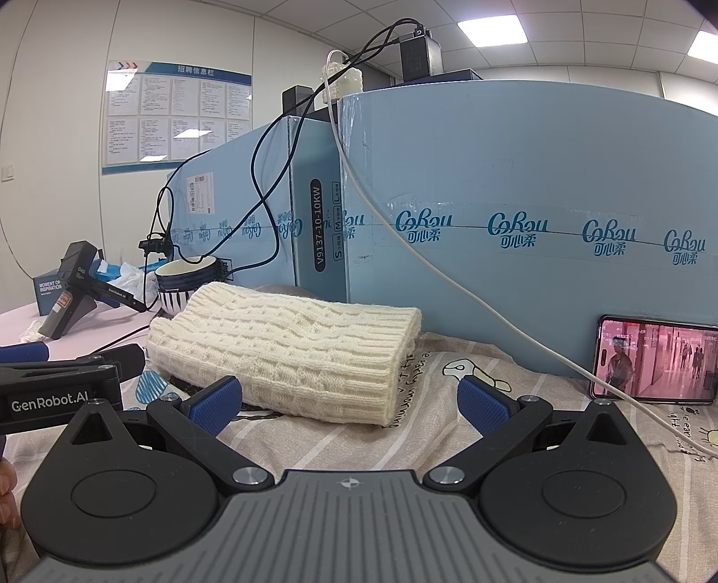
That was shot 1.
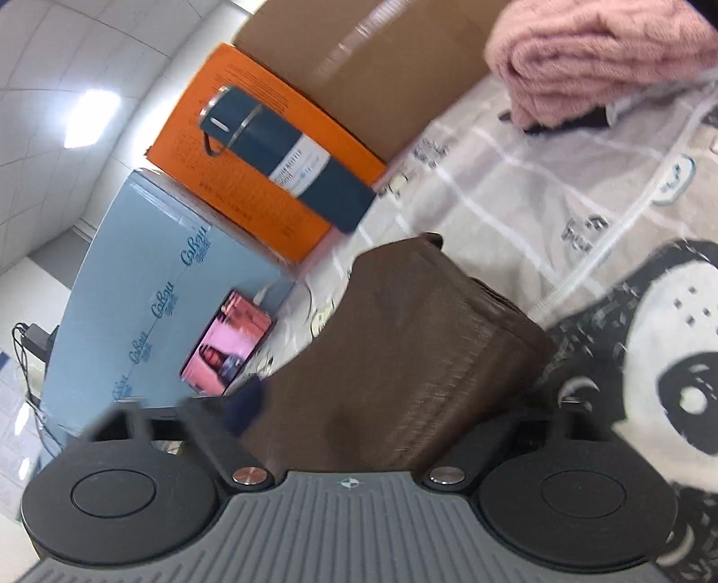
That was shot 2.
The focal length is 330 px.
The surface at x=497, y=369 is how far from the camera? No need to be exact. About 84 mm.
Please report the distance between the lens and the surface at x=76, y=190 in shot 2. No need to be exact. Somewhere near 2782 mm.
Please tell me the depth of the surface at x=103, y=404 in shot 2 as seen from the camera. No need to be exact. It's about 421 mm away.
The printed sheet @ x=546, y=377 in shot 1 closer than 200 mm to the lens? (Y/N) N
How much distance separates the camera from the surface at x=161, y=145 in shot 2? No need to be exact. I'd estimate 369 mm.
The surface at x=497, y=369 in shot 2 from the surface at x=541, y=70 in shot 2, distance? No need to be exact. I'd say 168 mm.
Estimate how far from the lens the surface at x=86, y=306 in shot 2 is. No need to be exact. Maybe 371 mm.
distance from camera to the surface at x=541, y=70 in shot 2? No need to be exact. Estimated at 131 mm.
